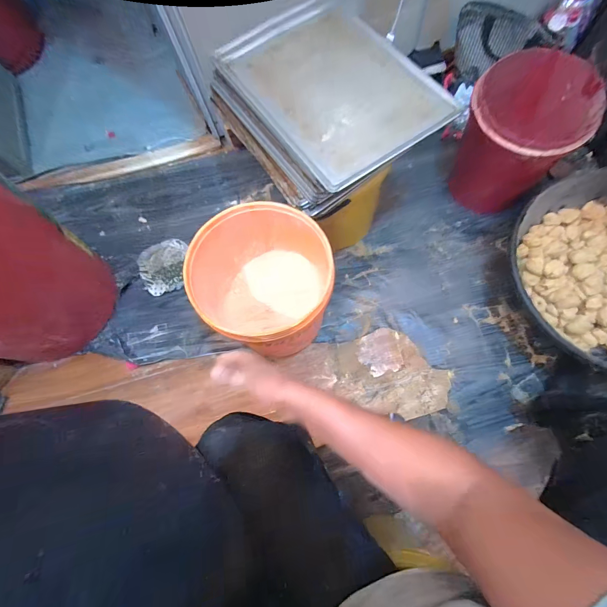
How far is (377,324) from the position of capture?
90.3 centimetres

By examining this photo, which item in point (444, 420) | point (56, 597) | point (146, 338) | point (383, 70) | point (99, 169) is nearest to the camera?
point (56, 597)

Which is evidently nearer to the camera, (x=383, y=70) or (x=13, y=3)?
(x=383, y=70)

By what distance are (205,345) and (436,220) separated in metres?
0.823

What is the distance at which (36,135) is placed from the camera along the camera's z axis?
3.933 feet

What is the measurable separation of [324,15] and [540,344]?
3.207 feet

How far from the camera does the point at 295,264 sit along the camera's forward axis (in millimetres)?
809

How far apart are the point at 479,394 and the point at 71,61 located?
73.50 inches

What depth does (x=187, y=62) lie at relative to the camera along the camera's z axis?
0.893 m

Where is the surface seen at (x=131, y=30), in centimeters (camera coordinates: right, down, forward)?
(-66.9, -106.5, 134.7)

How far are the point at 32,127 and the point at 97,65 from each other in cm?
36.3

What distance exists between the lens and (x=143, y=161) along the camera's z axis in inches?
44.63

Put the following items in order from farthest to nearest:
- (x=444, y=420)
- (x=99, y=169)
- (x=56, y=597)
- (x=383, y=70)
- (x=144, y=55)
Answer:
1. (x=144, y=55)
2. (x=99, y=169)
3. (x=444, y=420)
4. (x=383, y=70)
5. (x=56, y=597)

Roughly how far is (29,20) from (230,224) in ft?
4.166

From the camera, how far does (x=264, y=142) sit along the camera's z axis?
72.5 cm

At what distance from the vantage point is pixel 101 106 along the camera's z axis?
1306 mm

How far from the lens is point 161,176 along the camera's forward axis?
1.133 meters

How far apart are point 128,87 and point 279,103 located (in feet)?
3.387

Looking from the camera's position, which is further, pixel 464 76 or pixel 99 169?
pixel 99 169

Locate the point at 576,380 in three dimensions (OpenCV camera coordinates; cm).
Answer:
(72.2, 20.7, 75.2)

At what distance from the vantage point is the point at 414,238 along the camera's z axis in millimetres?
1000

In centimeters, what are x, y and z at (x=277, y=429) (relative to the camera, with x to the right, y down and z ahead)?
(-3.5, 18.0, 42.3)

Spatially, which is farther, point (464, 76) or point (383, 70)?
point (464, 76)
